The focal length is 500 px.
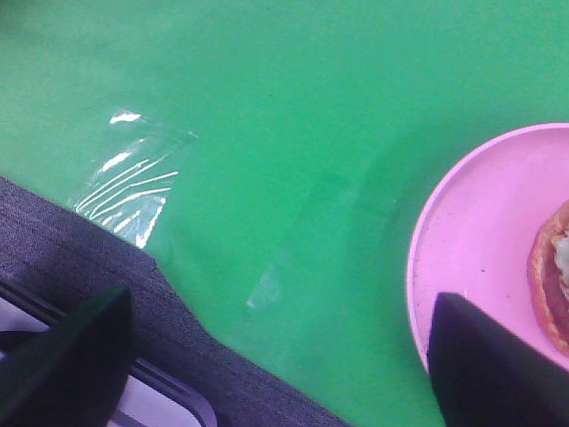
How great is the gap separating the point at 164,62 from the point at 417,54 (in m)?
0.175

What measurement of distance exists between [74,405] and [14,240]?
1.218 meters

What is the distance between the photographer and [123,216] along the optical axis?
33.1 cm

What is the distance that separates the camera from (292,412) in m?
1.094

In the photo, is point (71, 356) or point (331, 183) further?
point (331, 183)

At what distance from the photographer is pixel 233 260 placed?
1.059ft

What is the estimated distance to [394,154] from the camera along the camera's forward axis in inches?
13.11

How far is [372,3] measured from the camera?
351 mm

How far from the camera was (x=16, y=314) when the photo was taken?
0.915 metres

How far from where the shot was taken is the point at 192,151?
0.335 m

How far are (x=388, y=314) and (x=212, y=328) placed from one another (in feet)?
0.362

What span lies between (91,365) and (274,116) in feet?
0.857

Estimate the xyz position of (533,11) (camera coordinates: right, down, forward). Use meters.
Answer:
(0.176, -0.143, 0.352)

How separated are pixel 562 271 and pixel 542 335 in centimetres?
5.9

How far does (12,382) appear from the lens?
2.97 inches

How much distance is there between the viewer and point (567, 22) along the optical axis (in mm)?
351

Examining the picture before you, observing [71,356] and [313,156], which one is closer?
[71,356]

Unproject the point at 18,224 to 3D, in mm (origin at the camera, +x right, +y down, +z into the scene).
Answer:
(-610, 23, 1164)

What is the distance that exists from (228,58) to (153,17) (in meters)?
0.061

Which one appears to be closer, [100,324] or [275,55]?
[100,324]

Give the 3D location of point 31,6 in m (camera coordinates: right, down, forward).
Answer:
(-0.180, -0.147, 0.354)
